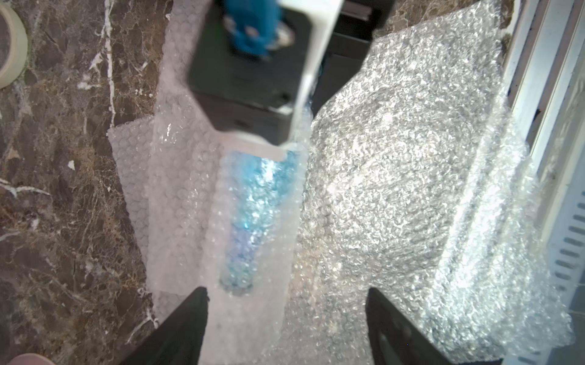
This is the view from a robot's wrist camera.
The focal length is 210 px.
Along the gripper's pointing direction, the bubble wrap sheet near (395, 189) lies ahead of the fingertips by 120 mm.
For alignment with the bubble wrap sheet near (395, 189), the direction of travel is right.
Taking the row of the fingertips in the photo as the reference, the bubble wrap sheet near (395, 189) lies above it.
